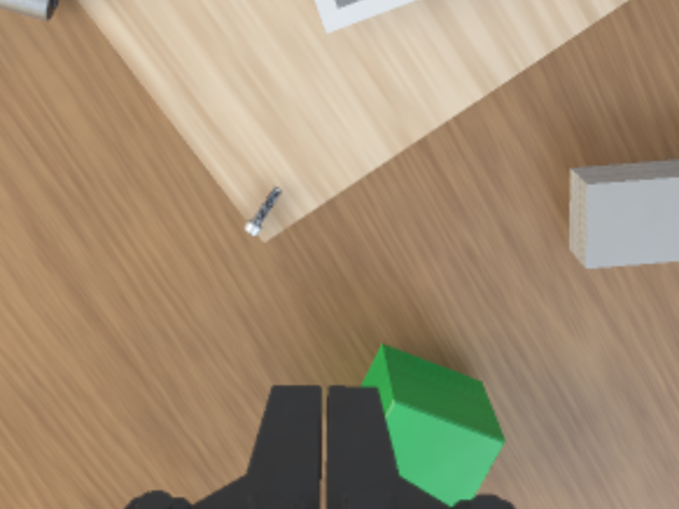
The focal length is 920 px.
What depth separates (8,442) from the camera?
377 mm

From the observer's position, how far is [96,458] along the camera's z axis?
15.04 inches

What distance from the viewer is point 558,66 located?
1.089ft

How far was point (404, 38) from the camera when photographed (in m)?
0.325

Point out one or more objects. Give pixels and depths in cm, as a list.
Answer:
- cube [437, 423]: 33.1 cm
- bolt [262, 213]: 34.1 cm
